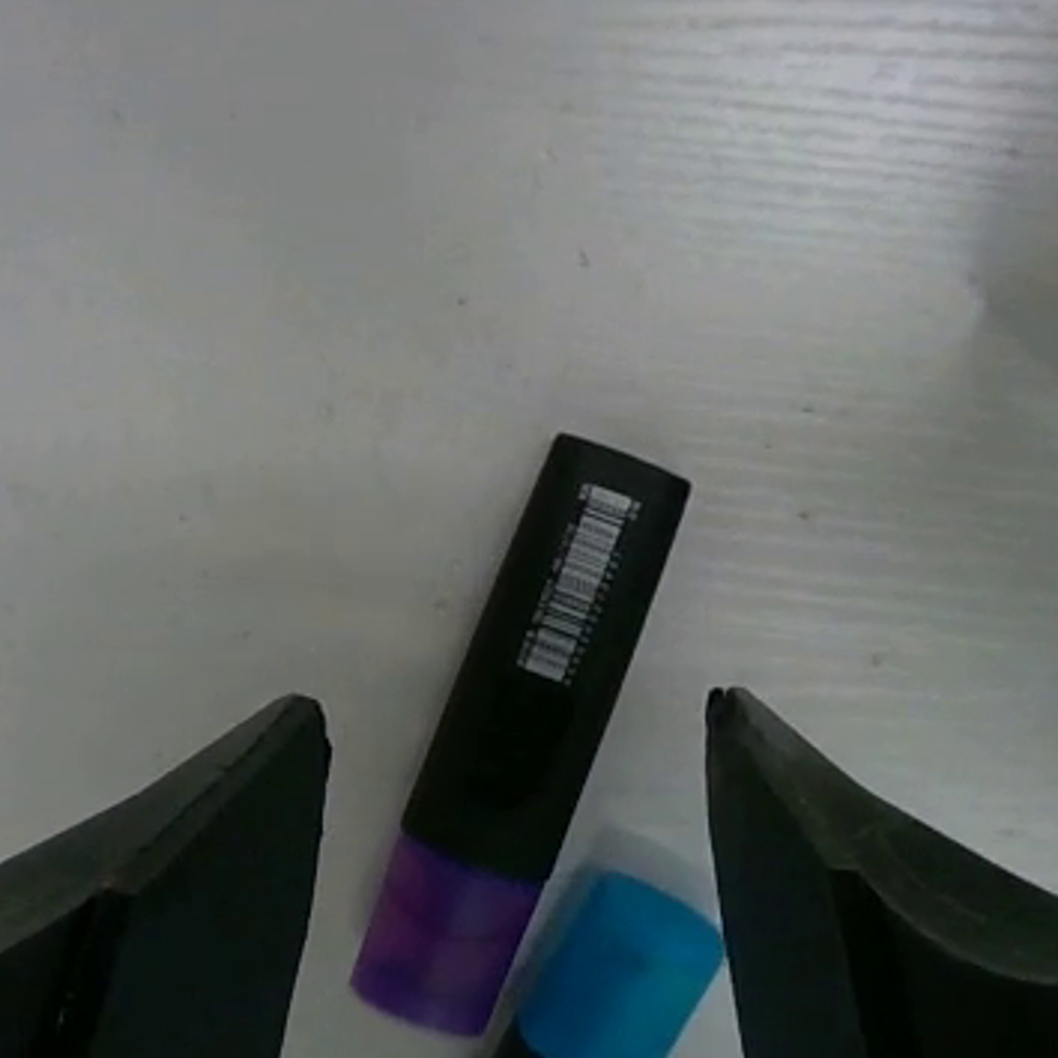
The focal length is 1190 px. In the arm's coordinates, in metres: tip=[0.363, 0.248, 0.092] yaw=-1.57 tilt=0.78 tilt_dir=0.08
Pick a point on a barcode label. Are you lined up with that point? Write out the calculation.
Barcode label: pixel (578, 572)
Spot straight below the gripper: (546, 656)
Offset right in the picture ≈ 0.005 m
Offset up in the picture ≈ 0.013 m
Picture right, in the arm's axes = (cos(yaw), sin(yaw)) = (cos(-1.57), sin(-1.57)) = (0.001, -1.000)
Picture up, in the arm's axes = (-sin(yaw), cos(yaw)) = (1.000, 0.001)
Move = offset right · picture right + offset up · picture up = 0.005 · (0.001, -1.000) + 0.013 · (1.000, 0.001) = (0.013, -0.005) m
New position = tip + move = (0.363, 0.248) + (0.013, -0.005) = (0.376, 0.243) m
Length of the move = √(0.013² + (-0.005)²) = 0.014 m
Lined up (within 0.02 m)? 0.014 < 0.02, so yes
